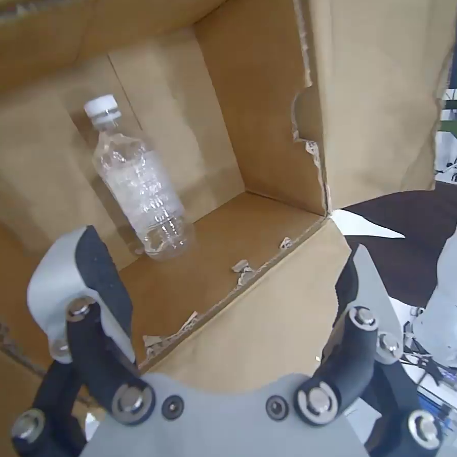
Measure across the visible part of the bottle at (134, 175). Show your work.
Actual span: about 18.4 cm
Opposite edges: (89, 101), (180, 252)
Span in the image = sqrt((180 - 89)^2 + (252 - 101)^2) = 176 px
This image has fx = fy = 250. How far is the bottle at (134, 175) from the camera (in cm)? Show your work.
Distance = focal length * actual span / span in the image = 250 * 18.4 / 176 = 26.1 cm
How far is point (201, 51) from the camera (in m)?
0.296
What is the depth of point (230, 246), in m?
0.293
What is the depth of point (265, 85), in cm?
25.3
